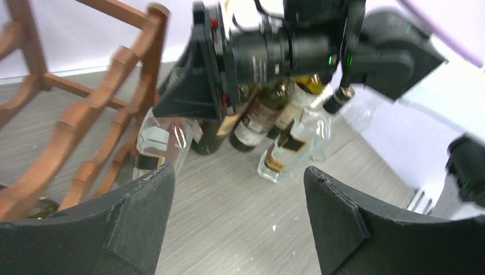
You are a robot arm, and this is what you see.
Question: What distance along the pointing axis separates the jaws from the dark bottle at x=270, y=102?
Options: 49.7 cm | 15.8 cm | 28.0 cm | 88.0 cm
Answer: 28.0 cm

Question: In the direction the gripper is pointing, how far off is the wine bottle at x=309, y=87?
Options: 34.4 cm | 19.2 cm
Answer: 34.4 cm

Question: Does the dark bottle at x=270, y=102 appear on the right-hand side relative to the gripper?
Options: Yes | No
Answer: Yes

Question: Do you need to move left to be aligned with the wine bottle at x=309, y=87?
Options: No | Yes
Answer: No

